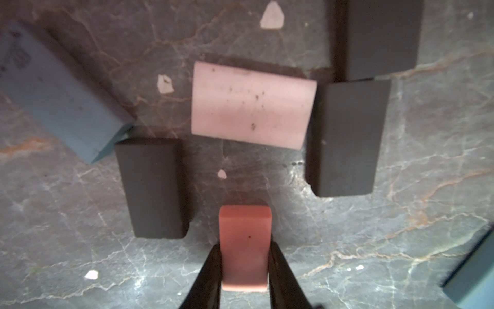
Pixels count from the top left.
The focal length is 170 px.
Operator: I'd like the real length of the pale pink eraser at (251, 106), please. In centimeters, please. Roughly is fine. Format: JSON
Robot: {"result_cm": 4}
